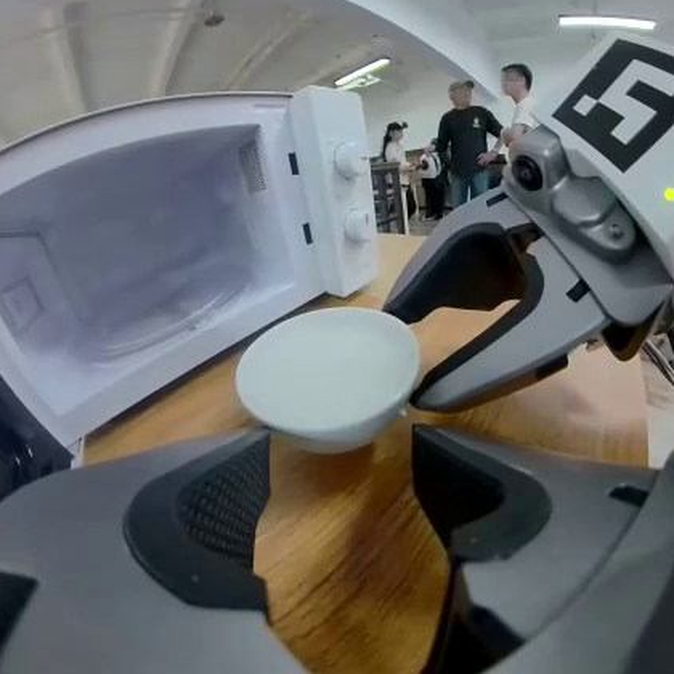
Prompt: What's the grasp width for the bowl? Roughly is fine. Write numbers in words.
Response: seven centimetres

